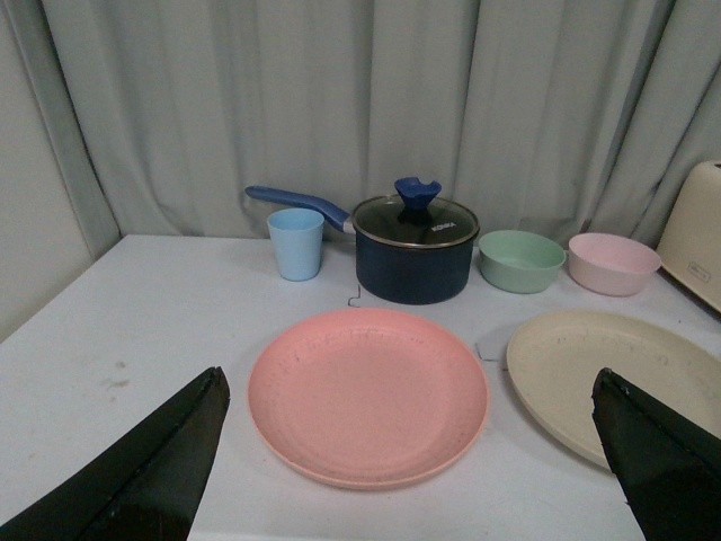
| forward distance from the fingertips along the gripper's pointing direction to the pink plate near (368, 397) | 0.244 meters. |
| gripper line to the pink plate near (368, 397), vertical (wrist cam) | 0.251 meters down. |
